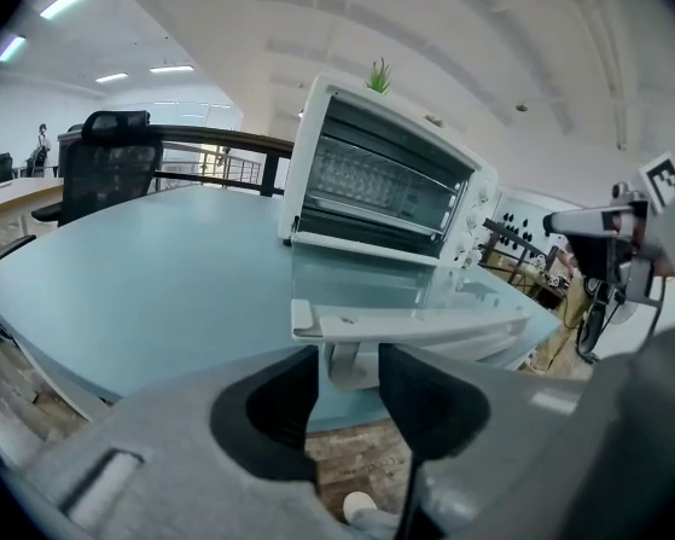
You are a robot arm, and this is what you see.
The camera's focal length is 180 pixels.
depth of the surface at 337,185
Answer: 11.2 inches
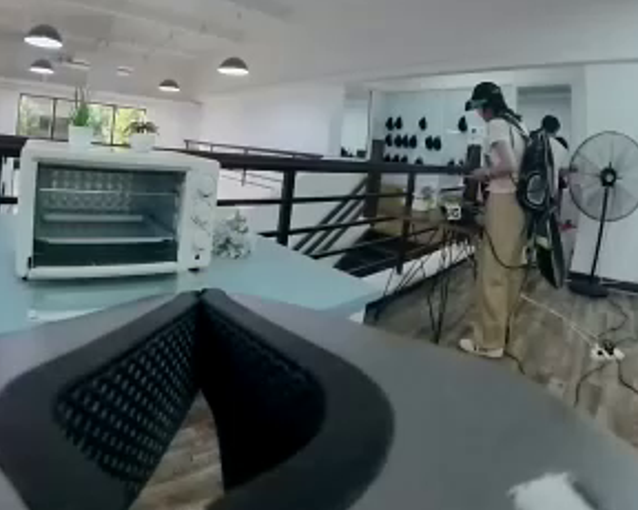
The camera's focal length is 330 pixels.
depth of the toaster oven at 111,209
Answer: 30.5 inches
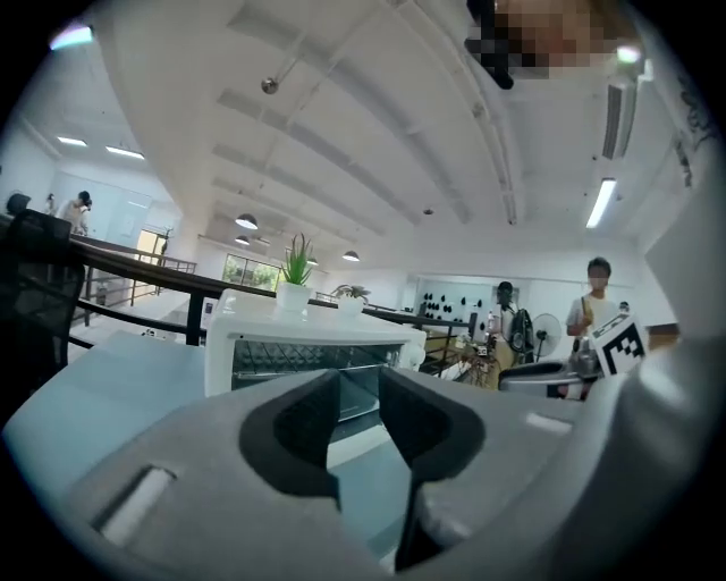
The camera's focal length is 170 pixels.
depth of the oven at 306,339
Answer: 8.0 inches
